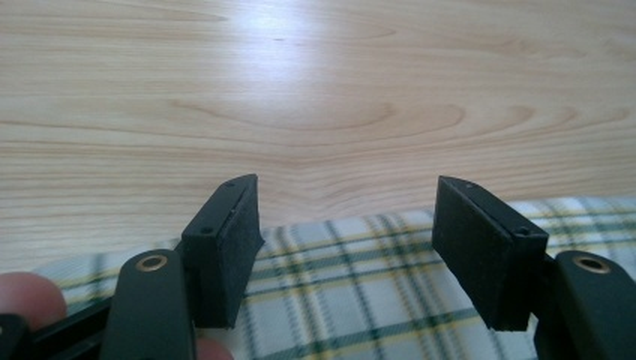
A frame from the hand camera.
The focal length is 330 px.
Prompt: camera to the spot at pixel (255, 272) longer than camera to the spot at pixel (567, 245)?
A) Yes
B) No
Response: B)

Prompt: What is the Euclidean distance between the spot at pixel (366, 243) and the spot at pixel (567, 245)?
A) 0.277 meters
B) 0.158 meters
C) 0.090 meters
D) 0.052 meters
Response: C)

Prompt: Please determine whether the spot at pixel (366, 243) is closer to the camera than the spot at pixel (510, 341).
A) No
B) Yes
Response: A)

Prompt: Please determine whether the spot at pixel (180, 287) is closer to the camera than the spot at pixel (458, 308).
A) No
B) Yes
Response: B)

